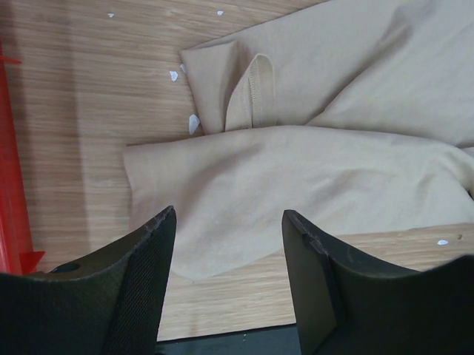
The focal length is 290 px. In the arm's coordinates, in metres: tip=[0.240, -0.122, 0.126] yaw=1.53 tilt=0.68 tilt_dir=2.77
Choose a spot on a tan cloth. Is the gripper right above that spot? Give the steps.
Tan cloth: pixel (379, 66)
Spot straight below the gripper: (199, 170)
Error right in the image ≈ 0.174 m
Error up in the image ≈ 0.094 m
Image right, in the arm's axes = (cos(yaw), sin(yaw)) = (cos(1.53), sin(1.53)) = (0.041, 0.999)
Image up, in the arm's axes = (-sin(yaw), cos(yaw)) = (-0.999, 0.041)
Move = error right × image right + error up × image up = 0.174 × (0.041, 0.999) + 0.094 × (-0.999, 0.041) = (-0.087, 0.178) m
Goal = tip + move = (0.240, -0.122) + (-0.087, 0.178) = (0.153, 0.056) m
Distance to move = √((-0.087)² + 0.178²) = 0.198 m
Lined up (within 0.02 m)? 0.198 ≥ 0.02, so no
